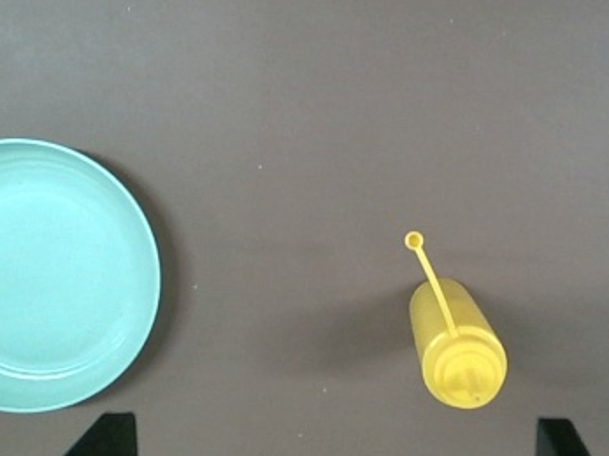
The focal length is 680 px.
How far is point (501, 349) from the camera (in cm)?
38.0
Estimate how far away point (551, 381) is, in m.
0.520
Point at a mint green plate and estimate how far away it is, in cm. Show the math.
Position in the image: (21, 262)
Edges: (21, 141), (21, 411)
Apparent size = 411 − 141 = 270 px
True size ≈ 19.6 cm
Depth = focal length × true size ÷ apparent size = 680 × 19.6 ÷ 270 = 49.4 cm
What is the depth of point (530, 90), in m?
0.508
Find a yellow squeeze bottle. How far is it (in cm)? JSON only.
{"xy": [462, 356], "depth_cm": 36.7}
